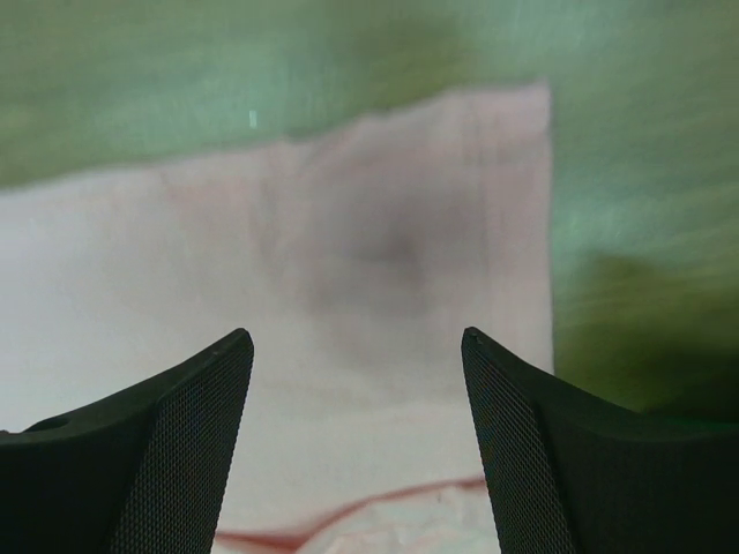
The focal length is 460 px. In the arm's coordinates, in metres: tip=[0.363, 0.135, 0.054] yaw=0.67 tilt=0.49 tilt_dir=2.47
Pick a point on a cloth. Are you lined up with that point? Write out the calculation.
Cloth: at (358, 242)
Going straight down, the gripper lands at: (369, 288)
Offset right in the image ≈ -0.004 m
Offset up in the image ≈ 0.020 m
Image right, in the arm's axes = (cos(yaw), sin(yaw)) = (cos(0.67), sin(0.67)) = (0.784, 0.621)
Image up, in the arm's axes = (-sin(yaw), cos(yaw)) = (-0.621, 0.784)
Move = offset right × image right + offset up × image up = -0.004 × (0.784, 0.621) + 0.020 × (-0.621, 0.784) = (-0.016, 0.013) m
New position = tip + move = (0.363, 0.135) + (-0.016, 0.013) = (0.347, 0.148) m
Length of the move = √((-0.016)² + 0.013²) = 0.021 m
Lined up (within 0.02 m)? 0.021 ≥ 0.02, so no
